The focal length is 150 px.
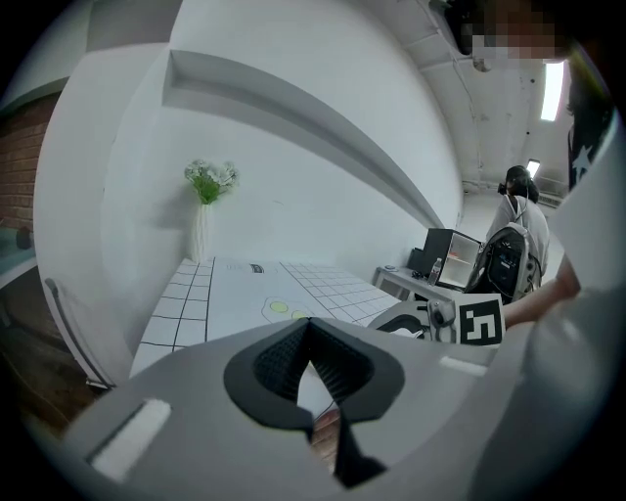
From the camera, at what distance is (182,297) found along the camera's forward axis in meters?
0.262

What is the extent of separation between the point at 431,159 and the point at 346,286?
1.475 meters

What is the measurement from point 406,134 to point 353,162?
1.606 ft

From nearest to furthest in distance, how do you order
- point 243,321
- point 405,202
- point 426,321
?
point 426,321 → point 243,321 → point 405,202

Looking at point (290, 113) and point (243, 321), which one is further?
point (290, 113)

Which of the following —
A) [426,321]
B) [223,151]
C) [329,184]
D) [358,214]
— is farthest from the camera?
[358,214]

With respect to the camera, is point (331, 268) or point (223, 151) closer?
point (223, 151)

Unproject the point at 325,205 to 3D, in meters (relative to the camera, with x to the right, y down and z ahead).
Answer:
(0.073, -0.217, 0.731)

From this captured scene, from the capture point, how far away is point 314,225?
2.405ft

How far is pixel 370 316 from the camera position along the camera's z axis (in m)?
0.396

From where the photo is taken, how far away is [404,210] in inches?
45.50

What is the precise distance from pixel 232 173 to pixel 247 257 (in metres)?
0.343

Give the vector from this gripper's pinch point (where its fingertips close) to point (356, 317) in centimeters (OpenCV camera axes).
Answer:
(11.9, 13.8, 26.9)

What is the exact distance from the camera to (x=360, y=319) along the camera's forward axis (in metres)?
0.373

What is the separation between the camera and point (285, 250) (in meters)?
0.693

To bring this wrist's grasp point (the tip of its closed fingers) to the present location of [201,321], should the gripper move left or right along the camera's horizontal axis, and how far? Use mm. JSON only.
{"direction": "left", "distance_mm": 214}

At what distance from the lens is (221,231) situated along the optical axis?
0.524 m

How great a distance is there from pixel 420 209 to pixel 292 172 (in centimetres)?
143.2

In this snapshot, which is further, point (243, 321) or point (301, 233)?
point (301, 233)

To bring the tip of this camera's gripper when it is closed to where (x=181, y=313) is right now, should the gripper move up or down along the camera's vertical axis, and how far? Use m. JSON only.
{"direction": "down", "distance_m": 0.074}

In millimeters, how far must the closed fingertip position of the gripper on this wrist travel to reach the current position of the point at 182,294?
352

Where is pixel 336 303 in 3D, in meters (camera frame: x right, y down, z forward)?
(0.081, 0.171, 0.437)

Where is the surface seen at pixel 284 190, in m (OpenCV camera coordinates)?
(-0.114, -0.250, 0.603)

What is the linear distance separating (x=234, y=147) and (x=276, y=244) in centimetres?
43.2

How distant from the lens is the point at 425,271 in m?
1.073

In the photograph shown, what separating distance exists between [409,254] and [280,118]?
1.669 m

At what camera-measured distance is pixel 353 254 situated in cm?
95.5
